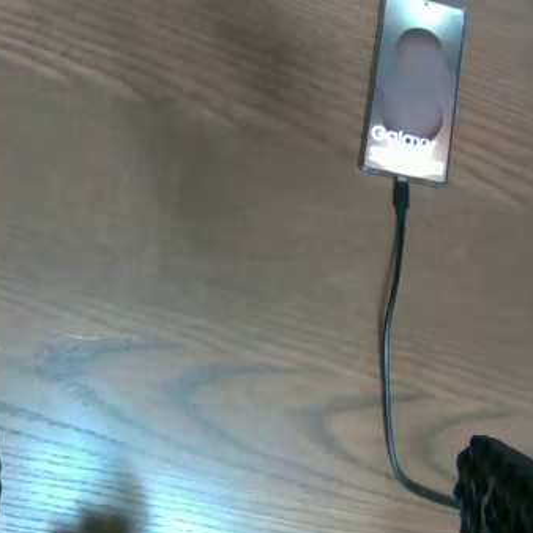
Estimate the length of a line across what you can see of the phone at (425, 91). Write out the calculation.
True size ≈ 7.6 cm
Edge pixels: (371, 84), (456, 95)
Size in pixels = √((456 - 371)² + (95 - 84)²) = 86 px
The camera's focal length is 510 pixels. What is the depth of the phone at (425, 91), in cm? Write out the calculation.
Depth = focal length × true size / size in pixels = 510 × 7.6 / 86 = 45.1 cm
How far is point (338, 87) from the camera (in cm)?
43.4
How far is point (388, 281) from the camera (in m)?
0.43
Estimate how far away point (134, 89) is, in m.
0.41
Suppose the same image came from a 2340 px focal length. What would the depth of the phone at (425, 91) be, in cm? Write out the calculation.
Depth = focal length × true size / size in pixels = 2340 × 7.6 / 86 = 206.8 cm
